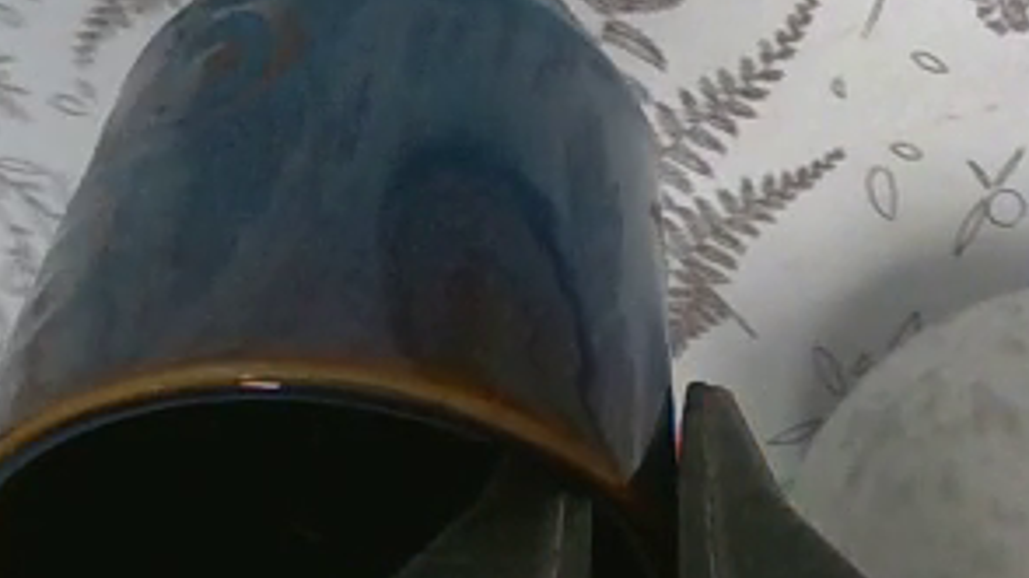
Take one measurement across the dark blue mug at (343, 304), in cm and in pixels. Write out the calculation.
Real span: about 5.8 cm
Edges: (39, 274), (663, 337)
Apparent span = sqrt((663 - 39)^2 + (337 - 274)^2) = 627 px
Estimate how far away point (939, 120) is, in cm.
22.4
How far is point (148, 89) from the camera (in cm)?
13.9
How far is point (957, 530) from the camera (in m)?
0.180
